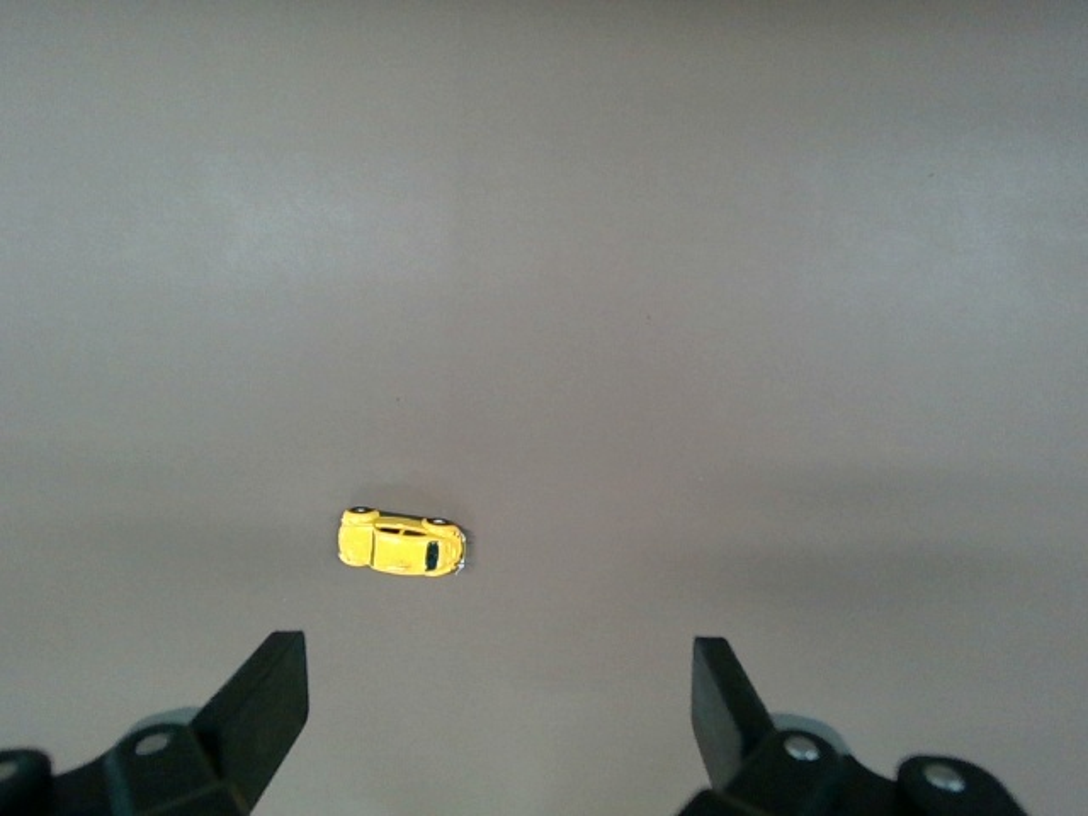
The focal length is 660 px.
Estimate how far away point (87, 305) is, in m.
0.548
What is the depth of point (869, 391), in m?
0.527
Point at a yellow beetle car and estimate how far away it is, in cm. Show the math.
Pixel: (398, 544)
Opposite edges: (338, 534), (464, 553)
Size in the image = sqrt((464 - 338)^2 + (553 - 534)^2) = 127 px
Physical size: about 10.6 cm
Distance = focal length * physical size / size in the image = 660 * 10.6 / 127 = 55.1 cm
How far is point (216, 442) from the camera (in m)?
0.561
